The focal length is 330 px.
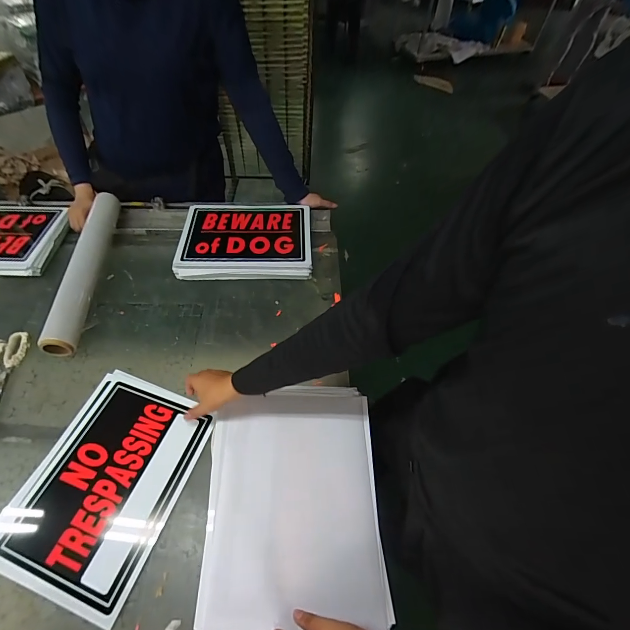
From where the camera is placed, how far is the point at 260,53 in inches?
66.51

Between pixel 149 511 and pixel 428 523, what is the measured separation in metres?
0.450

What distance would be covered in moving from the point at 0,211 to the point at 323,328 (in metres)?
1.160

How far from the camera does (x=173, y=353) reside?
730mm

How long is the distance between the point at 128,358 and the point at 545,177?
768 mm

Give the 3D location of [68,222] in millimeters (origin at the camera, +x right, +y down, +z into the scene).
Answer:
(-729, -269, 929)

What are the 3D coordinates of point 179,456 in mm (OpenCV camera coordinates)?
(-257, 268, 583)

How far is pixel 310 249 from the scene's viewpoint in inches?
37.81

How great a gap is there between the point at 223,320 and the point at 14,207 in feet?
2.669

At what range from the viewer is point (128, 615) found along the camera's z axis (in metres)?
0.437

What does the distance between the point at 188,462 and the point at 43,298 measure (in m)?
0.642

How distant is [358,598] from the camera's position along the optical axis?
17.47 inches

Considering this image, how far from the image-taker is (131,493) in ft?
1.769

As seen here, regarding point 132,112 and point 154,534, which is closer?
point 154,534

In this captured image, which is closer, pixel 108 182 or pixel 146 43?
pixel 146 43

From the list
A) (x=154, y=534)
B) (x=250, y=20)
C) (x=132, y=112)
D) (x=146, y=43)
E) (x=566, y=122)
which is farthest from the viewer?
(x=250, y=20)

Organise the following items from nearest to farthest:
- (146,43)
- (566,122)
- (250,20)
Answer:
(566,122), (146,43), (250,20)

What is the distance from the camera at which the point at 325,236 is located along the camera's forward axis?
101.5 centimetres

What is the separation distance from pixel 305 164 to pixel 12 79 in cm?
162.2

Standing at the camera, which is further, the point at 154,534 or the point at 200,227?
the point at 200,227

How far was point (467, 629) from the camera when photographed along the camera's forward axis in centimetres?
39.7

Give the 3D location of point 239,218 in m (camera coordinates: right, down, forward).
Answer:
(-0.226, -0.278, 0.973)

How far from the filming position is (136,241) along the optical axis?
96.0cm
